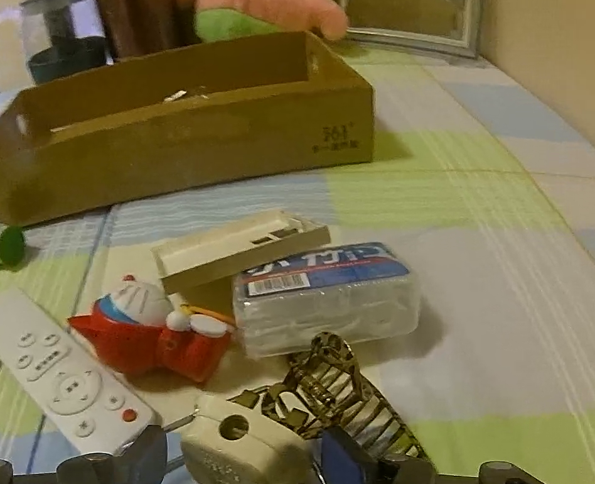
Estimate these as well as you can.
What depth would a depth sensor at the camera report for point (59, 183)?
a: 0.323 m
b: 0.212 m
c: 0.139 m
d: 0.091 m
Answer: a
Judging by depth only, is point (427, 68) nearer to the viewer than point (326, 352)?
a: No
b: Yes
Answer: a
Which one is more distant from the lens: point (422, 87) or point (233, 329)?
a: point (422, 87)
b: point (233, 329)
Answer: a
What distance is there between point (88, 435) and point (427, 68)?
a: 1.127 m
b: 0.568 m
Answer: b
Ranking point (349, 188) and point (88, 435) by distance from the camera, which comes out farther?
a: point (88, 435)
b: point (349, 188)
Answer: b
